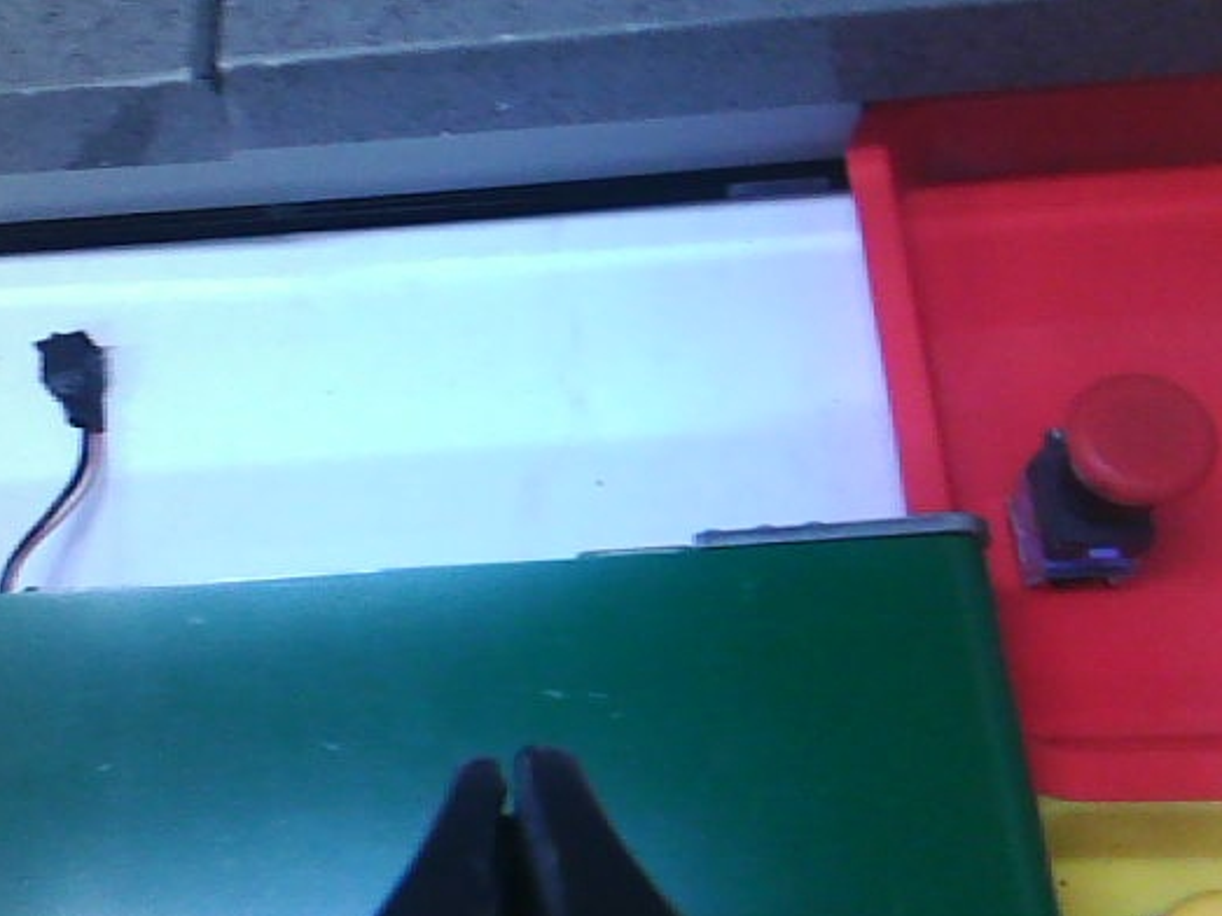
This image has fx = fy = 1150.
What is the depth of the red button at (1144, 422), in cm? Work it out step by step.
Real span: about 3.6 cm
Edge pixels: (1131, 504), (1153, 375)
Apparent span = sqrt((1153 - 1131)^2 + (504 - 375)^2) = 131 px
Distance = focal length * real span / apparent span = 1150 * 3.6 / 131 = 31.6 cm
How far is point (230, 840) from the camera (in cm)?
30.1
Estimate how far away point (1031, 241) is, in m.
0.419
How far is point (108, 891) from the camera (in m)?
0.300
